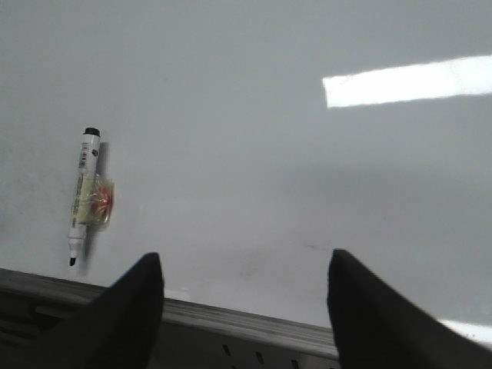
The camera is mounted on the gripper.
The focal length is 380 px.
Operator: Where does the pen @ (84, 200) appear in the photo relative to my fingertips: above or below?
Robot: above
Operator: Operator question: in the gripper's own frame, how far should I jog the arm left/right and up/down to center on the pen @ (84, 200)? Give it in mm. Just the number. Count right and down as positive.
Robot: -154, 76
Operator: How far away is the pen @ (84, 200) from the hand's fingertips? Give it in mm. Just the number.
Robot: 289
